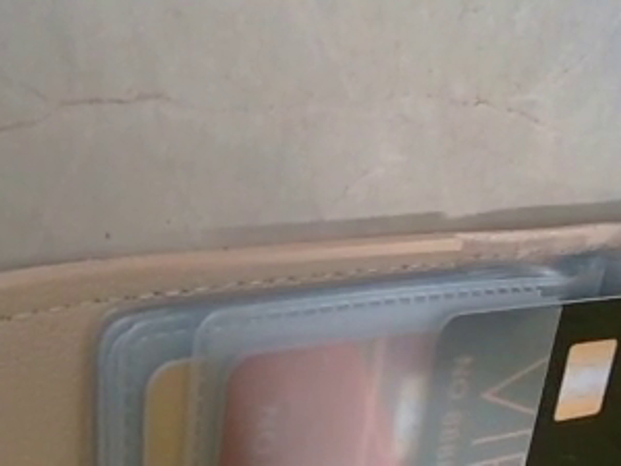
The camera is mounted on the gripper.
Can you tell how far the surface at (489, 369) is from the camera (cm)? Use a full sentence.
From the viewpoint of this photo, the surface at (489, 369) is 10.1 cm away.

What's the distance to the reddish plastic card at (319, 460) from the camera position (cm)? Use a full sentence.
The reddish plastic card at (319, 460) lies at roughly 9.0 cm from the camera.

Check which of the surface at (533, 257) and the pale marbled table at (234, 25) is farther from the camera. Use a full sentence.
Seen from the camera, of the surface at (533, 257) and the pale marbled table at (234, 25) the further one is the surface at (533, 257).

please estimate depth for the surface at (323, 27)
Report lengths in cm. Use a full sentence.
The distance between the lens and the surface at (323, 27) is 8.0 cm.

How far does the camera sit from the surface at (108, 129) (cm)? Use a full sentence.
The estimated depth of the surface at (108, 129) from the camera is 7.1 cm.

Please tell me the depth of the surface at (518, 261) as seen from the camera. Report lengths in cm. Use a full sentence.
From the lens, the surface at (518, 261) is about 10.6 cm away.

